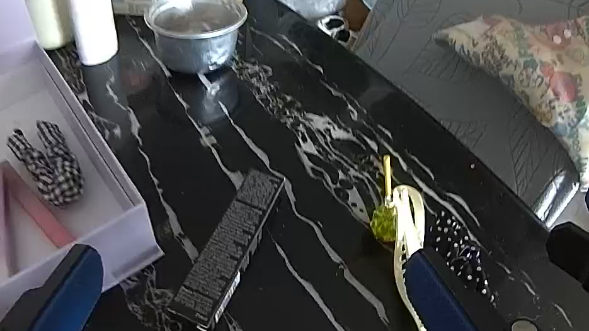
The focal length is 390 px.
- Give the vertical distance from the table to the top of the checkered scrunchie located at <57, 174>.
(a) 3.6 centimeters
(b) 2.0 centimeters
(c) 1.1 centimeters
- (a) 3.6 centimeters
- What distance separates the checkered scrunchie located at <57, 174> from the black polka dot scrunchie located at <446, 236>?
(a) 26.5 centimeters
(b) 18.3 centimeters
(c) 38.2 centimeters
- (a) 26.5 centimeters
